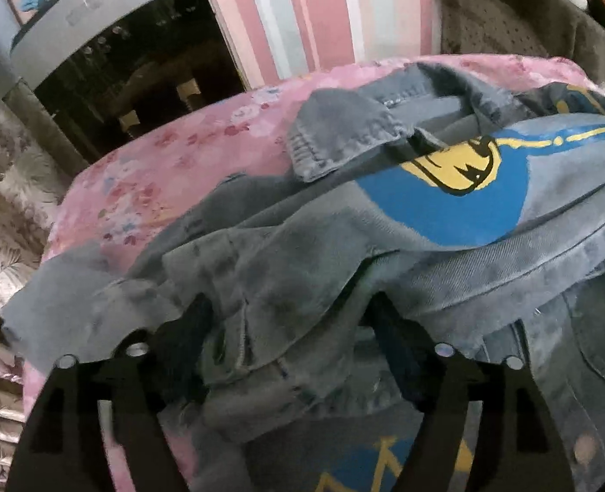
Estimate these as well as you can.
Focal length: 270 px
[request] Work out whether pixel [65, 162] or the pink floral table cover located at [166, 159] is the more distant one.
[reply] pixel [65, 162]
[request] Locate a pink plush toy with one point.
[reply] Pink plush toy not found.
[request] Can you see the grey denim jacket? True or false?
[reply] True.
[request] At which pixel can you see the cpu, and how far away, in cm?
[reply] Cpu not found.
